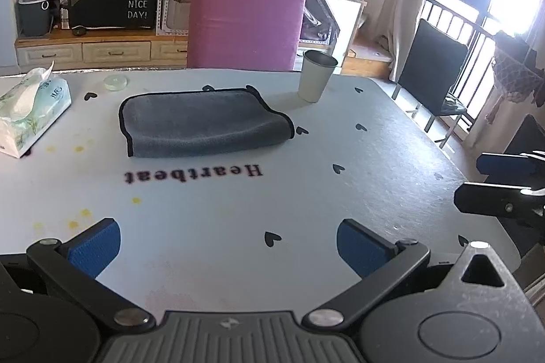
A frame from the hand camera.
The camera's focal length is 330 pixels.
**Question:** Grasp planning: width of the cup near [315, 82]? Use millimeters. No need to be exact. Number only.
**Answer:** 64

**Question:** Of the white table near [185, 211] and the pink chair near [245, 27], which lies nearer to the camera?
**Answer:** white table

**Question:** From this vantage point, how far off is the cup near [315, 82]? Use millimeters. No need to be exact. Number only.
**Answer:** 705

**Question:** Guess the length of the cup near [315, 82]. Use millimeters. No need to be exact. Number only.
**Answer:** 121

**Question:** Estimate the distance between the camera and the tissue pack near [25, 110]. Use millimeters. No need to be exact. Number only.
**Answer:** 465

